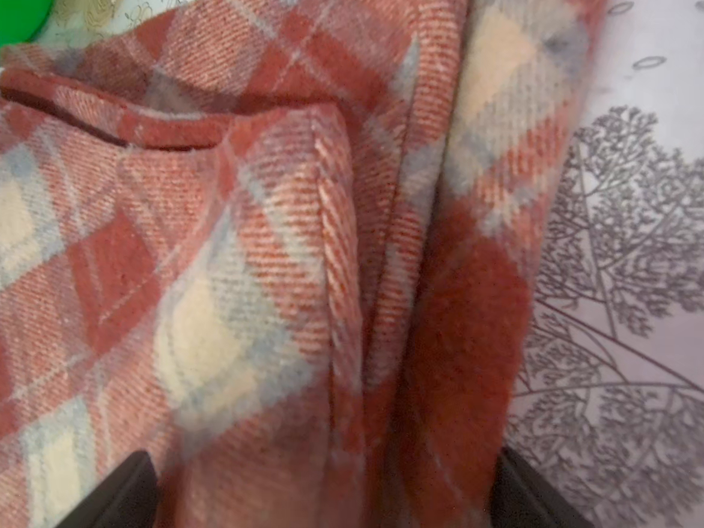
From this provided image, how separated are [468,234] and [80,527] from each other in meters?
0.093

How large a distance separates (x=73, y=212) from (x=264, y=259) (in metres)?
0.101

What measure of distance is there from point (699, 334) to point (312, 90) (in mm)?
112

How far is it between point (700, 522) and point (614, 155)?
0.242 feet

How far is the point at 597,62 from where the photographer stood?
0.344ft

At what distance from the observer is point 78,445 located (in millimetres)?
130

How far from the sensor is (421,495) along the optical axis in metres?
0.096

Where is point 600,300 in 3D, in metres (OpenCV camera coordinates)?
(0.057, 0.008, 0.099)

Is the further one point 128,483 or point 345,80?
point 345,80

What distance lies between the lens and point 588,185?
103 millimetres

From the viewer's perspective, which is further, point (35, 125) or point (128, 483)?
point (35, 125)

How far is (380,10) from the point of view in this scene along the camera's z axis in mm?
110

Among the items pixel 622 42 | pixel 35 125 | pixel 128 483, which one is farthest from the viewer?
pixel 35 125

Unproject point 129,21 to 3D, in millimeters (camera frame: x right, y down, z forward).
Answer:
(-117, -120, 199)

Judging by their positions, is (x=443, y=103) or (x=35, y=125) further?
(x=35, y=125)

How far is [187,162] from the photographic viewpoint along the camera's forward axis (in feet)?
0.384

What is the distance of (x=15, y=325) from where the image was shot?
143 millimetres

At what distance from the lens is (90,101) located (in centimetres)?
13.5

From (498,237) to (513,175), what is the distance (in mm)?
14

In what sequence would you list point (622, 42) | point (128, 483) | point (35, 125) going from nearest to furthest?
1. point (128, 483)
2. point (622, 42)
3. point (35, 125)

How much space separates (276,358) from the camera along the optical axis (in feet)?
0.255

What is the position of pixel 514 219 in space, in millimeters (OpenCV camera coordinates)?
(36, -10, 93)

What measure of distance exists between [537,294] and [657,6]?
71 millimetres
